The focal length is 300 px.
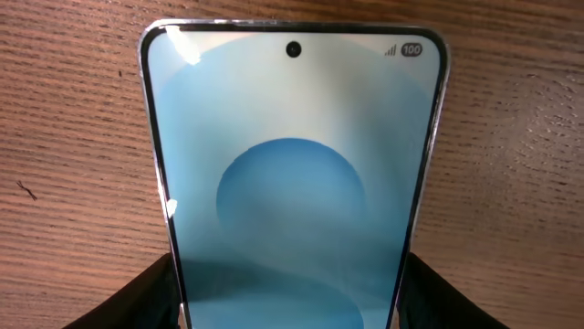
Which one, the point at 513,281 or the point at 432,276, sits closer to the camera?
the point at 432,276

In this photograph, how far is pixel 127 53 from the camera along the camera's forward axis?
73mm

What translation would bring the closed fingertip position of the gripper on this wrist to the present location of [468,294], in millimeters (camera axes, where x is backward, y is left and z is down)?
(-12, -66, 14)

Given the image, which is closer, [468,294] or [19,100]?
[19,100]

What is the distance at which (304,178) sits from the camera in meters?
0.072

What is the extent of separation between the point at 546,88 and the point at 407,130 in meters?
0.045

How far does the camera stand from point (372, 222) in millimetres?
77

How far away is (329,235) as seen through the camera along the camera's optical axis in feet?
0.257

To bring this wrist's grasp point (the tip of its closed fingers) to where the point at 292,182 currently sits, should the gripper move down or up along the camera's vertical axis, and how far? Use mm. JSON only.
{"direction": "up", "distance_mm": 30}

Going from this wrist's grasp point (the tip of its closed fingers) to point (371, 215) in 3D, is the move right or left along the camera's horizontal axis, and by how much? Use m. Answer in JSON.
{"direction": "right", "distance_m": 0.021}

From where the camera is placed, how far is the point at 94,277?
10.0 cm

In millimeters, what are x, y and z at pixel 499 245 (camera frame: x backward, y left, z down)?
(-99, -70, 27)

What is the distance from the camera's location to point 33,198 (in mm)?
87

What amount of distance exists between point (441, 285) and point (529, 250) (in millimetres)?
53

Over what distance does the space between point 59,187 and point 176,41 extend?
6.1 cm

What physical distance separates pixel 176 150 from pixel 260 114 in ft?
0.072

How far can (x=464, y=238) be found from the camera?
9.8 centimetres

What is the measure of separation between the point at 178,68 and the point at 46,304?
0.104 meters

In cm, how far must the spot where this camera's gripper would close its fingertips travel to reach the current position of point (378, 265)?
2.8

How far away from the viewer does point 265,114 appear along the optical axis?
6.5 centimetres

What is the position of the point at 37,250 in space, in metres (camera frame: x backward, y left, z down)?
(-0.095, 0.083, 0.028)

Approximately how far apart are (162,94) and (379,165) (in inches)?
2.04

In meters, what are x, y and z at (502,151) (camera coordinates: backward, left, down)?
(-0.086, -0.061, -0.004)

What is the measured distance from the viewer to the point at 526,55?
7.5 centimetres

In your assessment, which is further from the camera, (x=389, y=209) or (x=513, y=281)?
(x=513, y=281)
